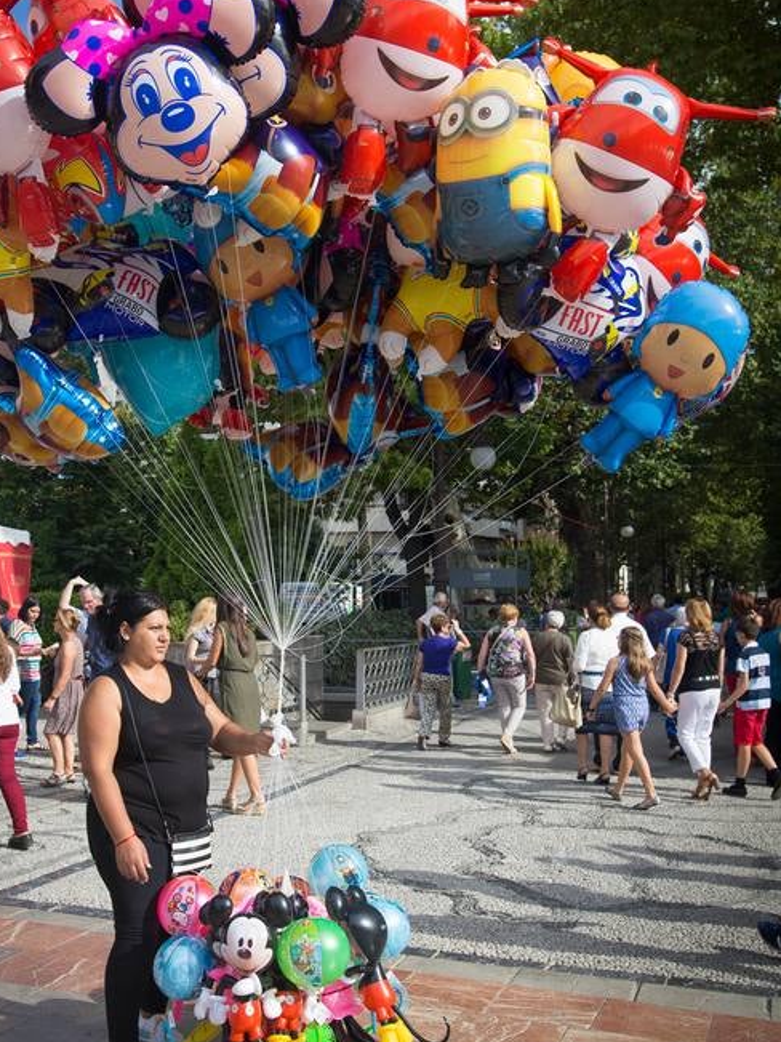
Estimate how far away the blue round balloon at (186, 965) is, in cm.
413.3
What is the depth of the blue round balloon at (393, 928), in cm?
433.2
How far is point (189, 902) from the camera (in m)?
4.266
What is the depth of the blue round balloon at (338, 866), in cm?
455.5
